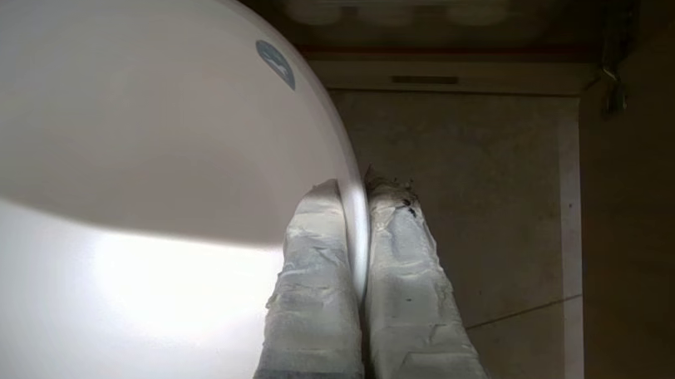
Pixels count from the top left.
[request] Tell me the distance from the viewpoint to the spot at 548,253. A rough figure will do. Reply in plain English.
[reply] The spot at 548,253 appears at a camera distance of 65 cm.
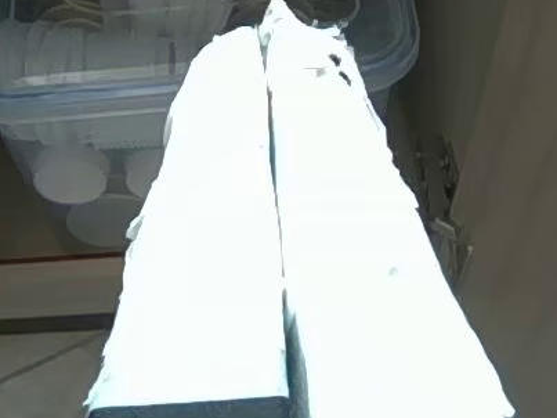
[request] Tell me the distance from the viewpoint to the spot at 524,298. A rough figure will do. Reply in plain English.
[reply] The spot at 524,298 appears at a camera distance of 52 cm.
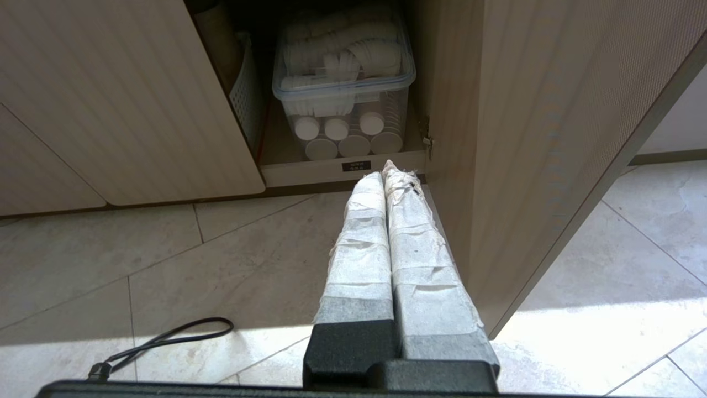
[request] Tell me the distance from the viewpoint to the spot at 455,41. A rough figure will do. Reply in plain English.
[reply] The spot at 455,41 appears at a camera distance of 53 cm.
